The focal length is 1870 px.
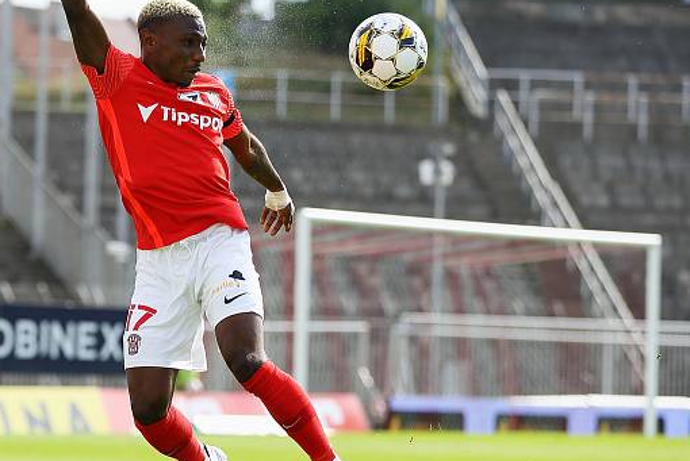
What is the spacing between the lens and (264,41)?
11.6 metres

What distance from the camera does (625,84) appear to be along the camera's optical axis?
4983 cm

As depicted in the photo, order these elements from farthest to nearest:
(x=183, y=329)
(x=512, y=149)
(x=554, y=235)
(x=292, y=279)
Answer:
(x=512, y=149) > (x=292, y=279) > (x=554, y=235) > (x=183, y=329)

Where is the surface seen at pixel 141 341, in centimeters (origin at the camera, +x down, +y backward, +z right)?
(54, -908, -99)

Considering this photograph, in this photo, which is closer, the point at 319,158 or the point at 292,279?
the point at 292,279

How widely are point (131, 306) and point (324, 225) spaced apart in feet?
60.3

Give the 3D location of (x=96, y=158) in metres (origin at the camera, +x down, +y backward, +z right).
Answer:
(-1.59, -41.39, -5.50)

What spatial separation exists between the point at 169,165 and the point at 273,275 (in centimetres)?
2661

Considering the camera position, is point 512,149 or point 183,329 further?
point 512,149

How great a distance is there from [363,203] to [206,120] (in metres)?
35.0

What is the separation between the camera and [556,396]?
3148 centimetres

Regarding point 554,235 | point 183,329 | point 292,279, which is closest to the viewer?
point 183,329

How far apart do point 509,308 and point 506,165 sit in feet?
38.6

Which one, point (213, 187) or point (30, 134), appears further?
point (30, 134)

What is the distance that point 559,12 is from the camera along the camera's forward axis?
5560 cm

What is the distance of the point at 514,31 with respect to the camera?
54283mm

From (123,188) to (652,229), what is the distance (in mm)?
34665

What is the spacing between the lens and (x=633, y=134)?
4700cm

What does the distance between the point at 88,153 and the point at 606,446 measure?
2127 cm

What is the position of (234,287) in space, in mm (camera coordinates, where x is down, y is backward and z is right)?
(272, -8954, -527)

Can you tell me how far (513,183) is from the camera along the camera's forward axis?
4457cm

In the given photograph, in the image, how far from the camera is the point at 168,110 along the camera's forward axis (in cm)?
912

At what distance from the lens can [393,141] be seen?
155 ft
